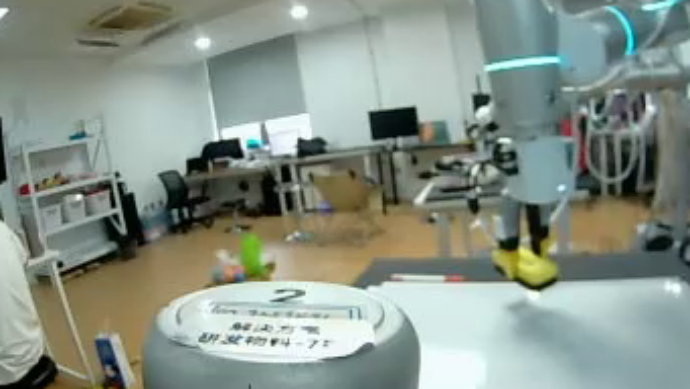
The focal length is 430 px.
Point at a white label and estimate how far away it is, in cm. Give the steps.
Pixel: (278, 337)
Edges: (187, 328), (373, 341)
Span in the image = √((373 - 187)² + (341 - 328)²) = 186 px
True span ≈ 3.2 cm
Distance from the camera = focal length · true span / span in the image = 430 · 3.2 / 186 = 7.4 cm
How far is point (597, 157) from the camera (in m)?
3.793
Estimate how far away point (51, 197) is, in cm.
425.3
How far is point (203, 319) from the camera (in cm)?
7.5
